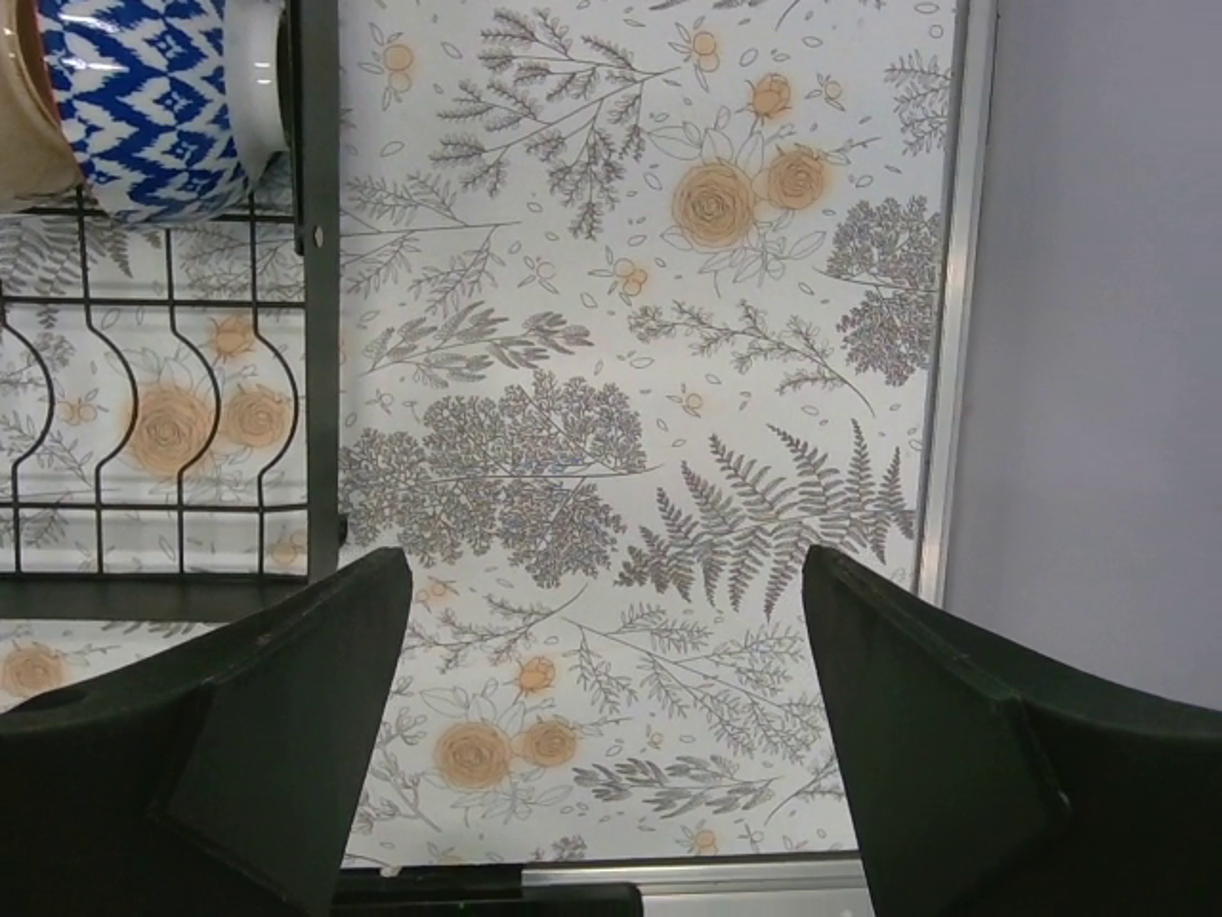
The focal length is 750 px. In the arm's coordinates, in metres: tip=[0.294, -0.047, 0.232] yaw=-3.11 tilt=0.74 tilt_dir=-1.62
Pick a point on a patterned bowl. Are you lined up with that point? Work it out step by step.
Patterned bowl: pixel (163, 85)
Going straight down, the gripper lands at: (579, 442)
Offset right in the picture ≈ -0.132 m
Offset up in the picture ≈ 0.125 m
Picture right, in the arm's axes = (cos(yaw), sin(yaw)) = (cos(-3.11), sin(-3.11)) = (-1.000, -0.032)
Picture up, in the arm's axes = (-sin(yaw), cos(yaw)) = (0.032, -1.000)
Move = offset right × picture right + offset up × picture up = -0.132 × (-1.000, -0.032) + 0.125 × (0.032, -1.000) = (0.136, -0.121) m
New position = tip + move = (0.294, -0.047) + (0.136, -0.121) = (0.430, -0.168) m
Length of the move = √(0.136² + (-0.121)²) = 0.182 m
Lined up (within 0.02 m)? 0.182 ≥ 0.02, so no
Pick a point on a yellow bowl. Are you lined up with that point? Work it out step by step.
Yellow bowl: pixel (35, 153)
Going straight down, the gripper lands at: (579, 442)
Offset right in the picture ≈ -0.190 m
Offset up in the picture ≈ 0.111 m
Picture right, in the arm's axes = (cos(yaw), sin(yaw)) = (cos(-3.11), sin(-3.11)) = (-1.000, -0.032)
Picture up, in the arm's axes = (-sin(yaw), cos(yaw)) = (0.032, -1.000)
Move = offset right × picture right + offset up × picture up = -0.190 × (-1.000, -0.032) + 0.111 × (0.032, -1.000) = (0.194, -0.105) m
New position = tip + move = (0.294, -0.047) + (0.194, -0.105) = (0.488, -0.152) m
Length of the move = √(0.194² + (-0.105)²) = 0.221 m
Lined up (within 0.02 m)? 0.221 ≥ 0.02, so no
